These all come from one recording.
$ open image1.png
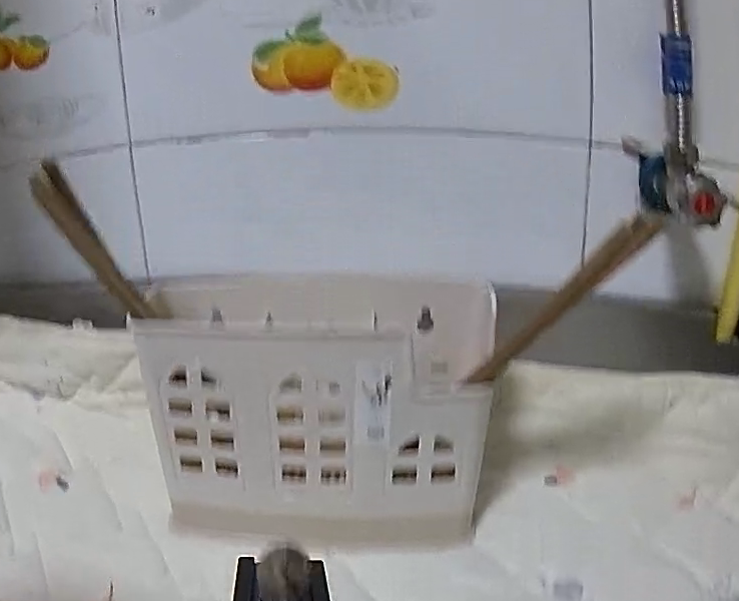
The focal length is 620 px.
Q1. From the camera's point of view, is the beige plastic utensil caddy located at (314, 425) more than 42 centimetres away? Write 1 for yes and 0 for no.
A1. 0

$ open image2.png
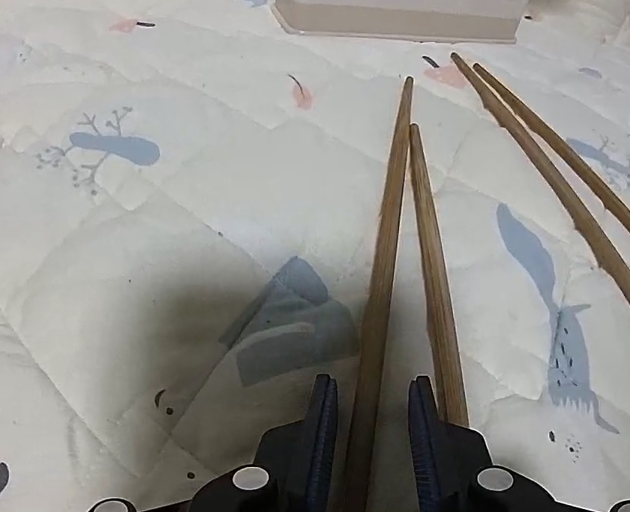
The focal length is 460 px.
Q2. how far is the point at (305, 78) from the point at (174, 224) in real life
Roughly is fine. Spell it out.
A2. Twelve centimetres

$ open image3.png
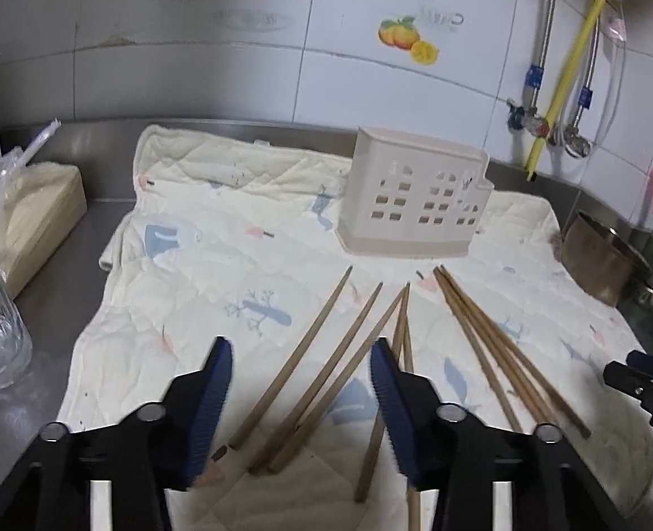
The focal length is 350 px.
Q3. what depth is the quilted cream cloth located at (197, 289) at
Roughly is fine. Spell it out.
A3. Thirty-one centimetres

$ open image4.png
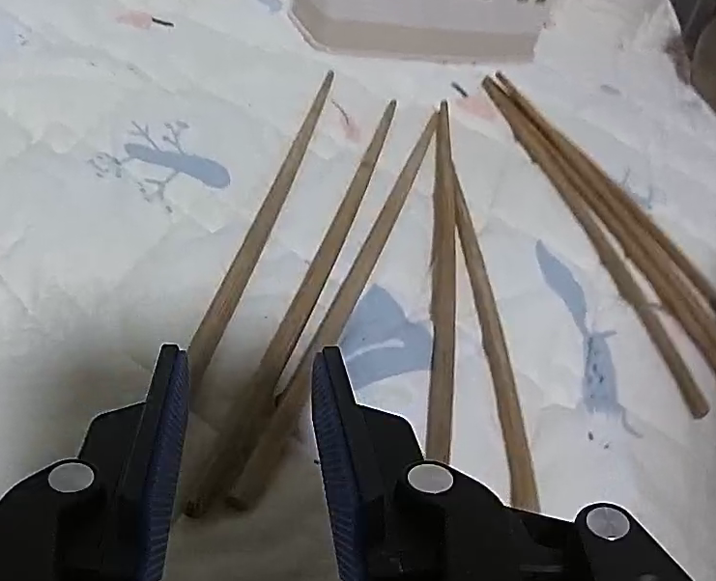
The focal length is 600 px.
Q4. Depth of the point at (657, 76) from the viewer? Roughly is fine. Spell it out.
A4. Fifty centimetres

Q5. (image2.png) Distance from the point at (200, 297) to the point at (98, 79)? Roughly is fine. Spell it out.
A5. Sixteen centimetres

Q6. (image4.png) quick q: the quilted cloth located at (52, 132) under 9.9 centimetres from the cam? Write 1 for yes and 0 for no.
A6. 0

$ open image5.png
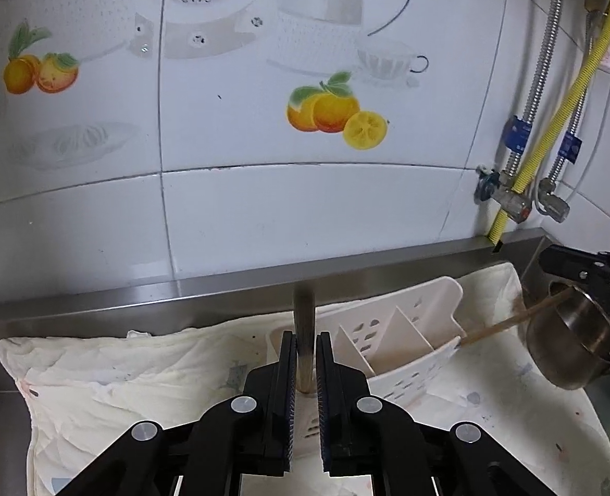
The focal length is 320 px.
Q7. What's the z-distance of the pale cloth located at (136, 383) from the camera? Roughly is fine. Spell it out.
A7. Twenty-eight centimetres

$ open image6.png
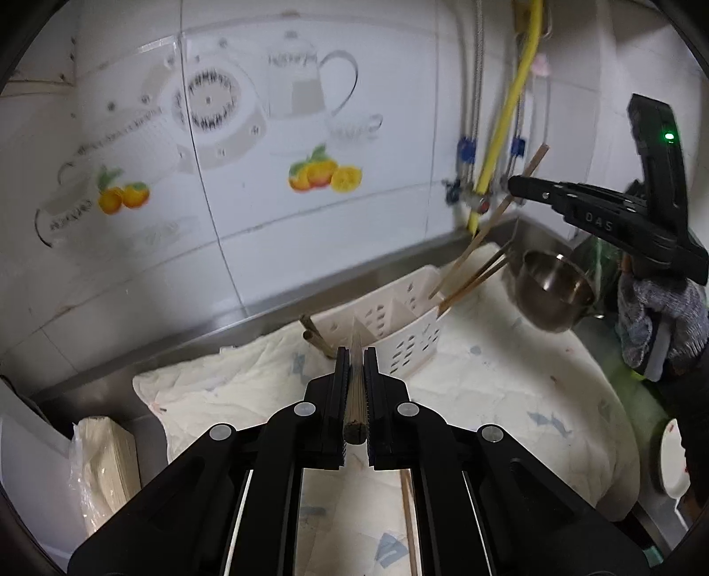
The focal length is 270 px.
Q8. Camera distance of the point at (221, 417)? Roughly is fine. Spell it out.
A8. Thirty-three centimetres

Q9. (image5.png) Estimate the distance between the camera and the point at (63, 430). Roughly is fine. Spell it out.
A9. Twenty-two centimetres

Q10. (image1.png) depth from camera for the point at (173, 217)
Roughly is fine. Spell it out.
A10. Forty-six centimetres

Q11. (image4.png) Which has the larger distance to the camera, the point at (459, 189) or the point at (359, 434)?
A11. The point at (459, 189)

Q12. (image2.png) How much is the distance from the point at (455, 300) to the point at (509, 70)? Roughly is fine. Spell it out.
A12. Twenty-one centimetres

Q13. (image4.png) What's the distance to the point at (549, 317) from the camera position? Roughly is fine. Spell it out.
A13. Twenty-five centimetres

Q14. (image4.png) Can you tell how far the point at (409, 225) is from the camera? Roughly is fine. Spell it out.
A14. Twenty-six centimetres

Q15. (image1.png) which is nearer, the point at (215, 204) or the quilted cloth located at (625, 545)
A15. The quilted cloth located at (625, 545)

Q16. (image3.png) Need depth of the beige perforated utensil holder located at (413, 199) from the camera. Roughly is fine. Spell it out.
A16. Thirty-nine centimetres

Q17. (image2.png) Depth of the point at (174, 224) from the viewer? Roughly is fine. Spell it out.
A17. Sixteen centimetres

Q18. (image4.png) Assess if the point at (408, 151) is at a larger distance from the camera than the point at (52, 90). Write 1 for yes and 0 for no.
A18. 1

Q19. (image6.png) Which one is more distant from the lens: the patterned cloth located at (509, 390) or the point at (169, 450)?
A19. The patterned cloth located at (509, 390)

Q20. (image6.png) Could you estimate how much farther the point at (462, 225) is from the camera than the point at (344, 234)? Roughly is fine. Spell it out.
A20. Thirteen centimetres

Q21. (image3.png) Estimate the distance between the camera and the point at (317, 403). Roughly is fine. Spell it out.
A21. Twenty-four centimetres

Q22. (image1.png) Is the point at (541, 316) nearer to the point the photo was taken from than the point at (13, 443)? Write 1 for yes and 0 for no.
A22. 1

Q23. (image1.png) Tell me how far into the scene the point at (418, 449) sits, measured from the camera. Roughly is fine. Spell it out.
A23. Thirty-three centimetres

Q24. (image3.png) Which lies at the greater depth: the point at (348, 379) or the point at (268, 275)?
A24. The point at (268, 275)

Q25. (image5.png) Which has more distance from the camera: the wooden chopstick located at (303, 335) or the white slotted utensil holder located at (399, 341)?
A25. The white slotted utensil holder

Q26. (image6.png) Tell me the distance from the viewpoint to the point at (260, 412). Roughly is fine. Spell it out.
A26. Thirty-five centimetres

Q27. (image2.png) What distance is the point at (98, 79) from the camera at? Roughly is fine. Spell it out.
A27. Twenty-two centimetres

